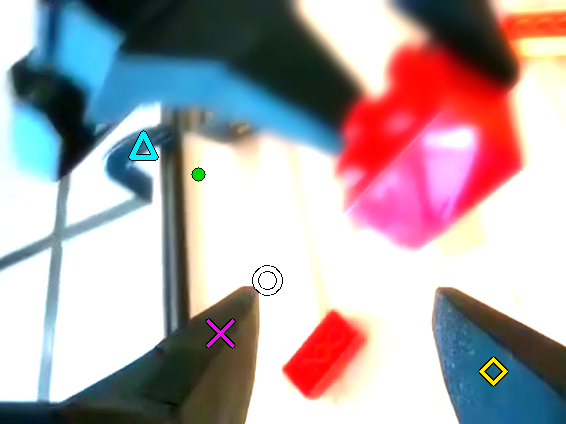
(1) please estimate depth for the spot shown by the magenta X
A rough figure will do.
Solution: Looks like 3 inches.
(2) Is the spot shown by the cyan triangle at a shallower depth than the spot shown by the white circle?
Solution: nope
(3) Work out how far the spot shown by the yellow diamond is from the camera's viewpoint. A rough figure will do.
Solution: Approximately 3 inches.
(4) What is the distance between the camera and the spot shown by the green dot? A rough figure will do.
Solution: Approximately 21 inches.
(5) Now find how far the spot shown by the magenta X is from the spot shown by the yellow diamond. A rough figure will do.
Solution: Around 2 inches, point to point.
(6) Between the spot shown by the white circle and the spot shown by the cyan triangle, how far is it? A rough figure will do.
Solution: About 9 inches, straight-line.
